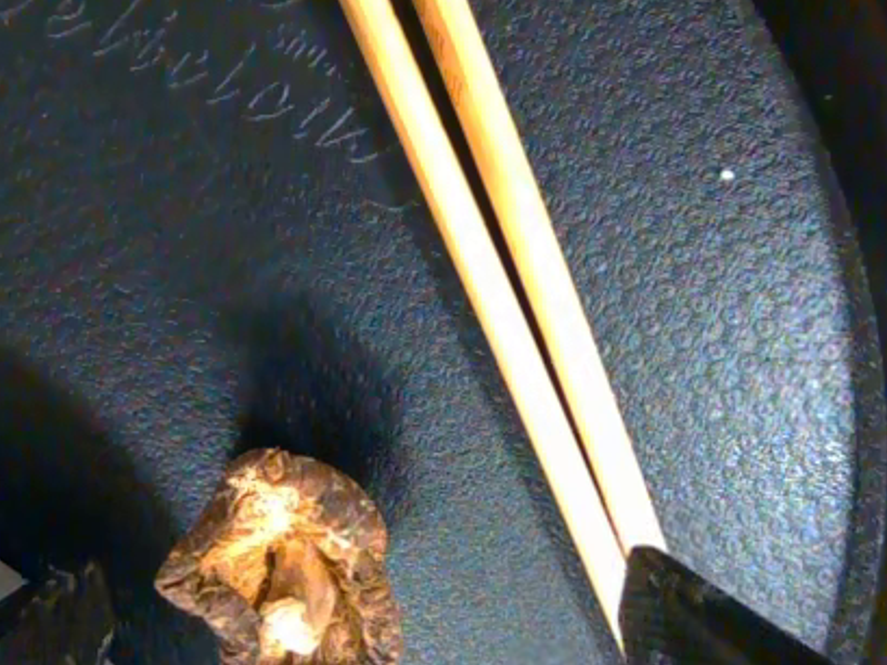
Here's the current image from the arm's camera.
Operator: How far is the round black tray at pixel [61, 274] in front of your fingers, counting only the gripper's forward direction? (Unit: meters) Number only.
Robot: 0.043
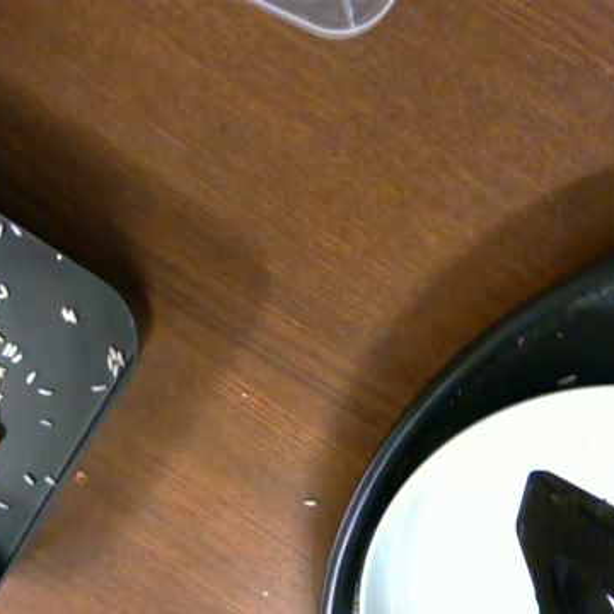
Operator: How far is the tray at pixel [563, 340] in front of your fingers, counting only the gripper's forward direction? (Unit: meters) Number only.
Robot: 0.118
